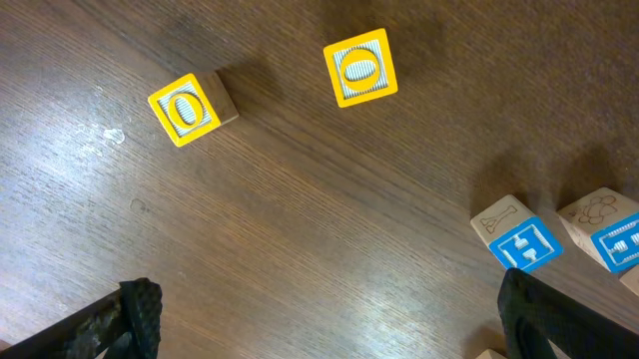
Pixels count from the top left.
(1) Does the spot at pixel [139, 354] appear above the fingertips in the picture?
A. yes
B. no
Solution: B
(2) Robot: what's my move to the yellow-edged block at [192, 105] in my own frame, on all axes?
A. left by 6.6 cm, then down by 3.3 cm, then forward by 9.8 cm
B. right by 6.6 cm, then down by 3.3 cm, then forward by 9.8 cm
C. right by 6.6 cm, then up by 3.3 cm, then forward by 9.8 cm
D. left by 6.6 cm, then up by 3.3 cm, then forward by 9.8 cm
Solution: D
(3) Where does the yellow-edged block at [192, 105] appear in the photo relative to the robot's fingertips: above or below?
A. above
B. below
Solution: A
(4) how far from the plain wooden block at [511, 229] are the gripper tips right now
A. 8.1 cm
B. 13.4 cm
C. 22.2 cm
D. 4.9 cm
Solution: B
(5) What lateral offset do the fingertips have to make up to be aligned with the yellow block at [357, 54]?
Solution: right by 1.9 cm
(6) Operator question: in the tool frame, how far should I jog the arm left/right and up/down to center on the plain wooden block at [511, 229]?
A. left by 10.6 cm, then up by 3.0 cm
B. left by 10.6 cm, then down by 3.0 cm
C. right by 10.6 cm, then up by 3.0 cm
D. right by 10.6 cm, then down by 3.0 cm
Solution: D
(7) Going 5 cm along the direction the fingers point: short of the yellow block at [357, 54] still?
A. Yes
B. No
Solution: A
